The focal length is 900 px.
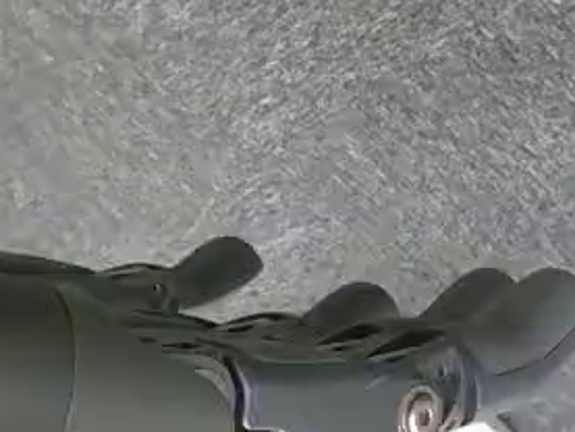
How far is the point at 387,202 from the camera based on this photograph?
1.009 metres

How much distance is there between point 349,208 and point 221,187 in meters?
0.182

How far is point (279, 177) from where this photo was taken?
3.501 feet

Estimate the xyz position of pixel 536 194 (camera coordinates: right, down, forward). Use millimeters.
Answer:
(252, -23, 893)

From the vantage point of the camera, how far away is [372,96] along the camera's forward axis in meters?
0.898

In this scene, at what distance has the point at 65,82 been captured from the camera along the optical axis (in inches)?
44.28

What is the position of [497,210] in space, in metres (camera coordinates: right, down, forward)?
(0.222, -0.006, 0.936)

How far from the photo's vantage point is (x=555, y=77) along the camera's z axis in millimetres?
776

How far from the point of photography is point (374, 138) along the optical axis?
3.086 feet

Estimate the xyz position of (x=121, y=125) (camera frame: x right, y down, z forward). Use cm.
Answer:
(-20.5, -11.5, 113.7)

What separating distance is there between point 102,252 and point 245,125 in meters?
0.468

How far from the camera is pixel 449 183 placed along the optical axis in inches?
37.07

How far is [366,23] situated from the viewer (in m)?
0.832

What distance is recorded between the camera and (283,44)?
904 millimetres
